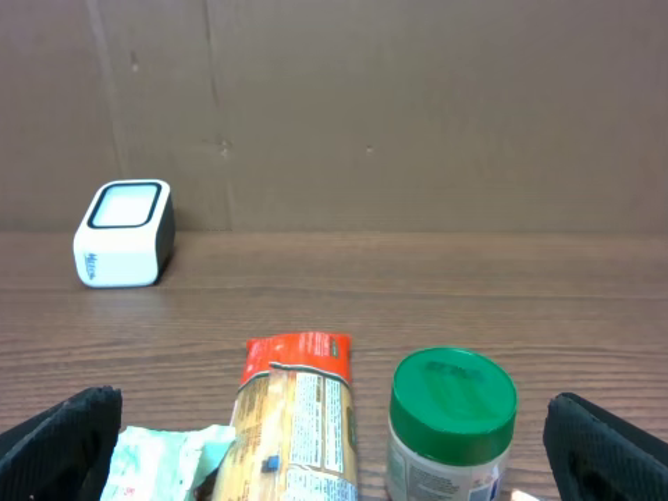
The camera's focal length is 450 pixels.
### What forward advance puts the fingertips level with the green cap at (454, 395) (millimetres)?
110

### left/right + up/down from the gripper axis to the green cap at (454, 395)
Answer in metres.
0.063 right, 0.096 down

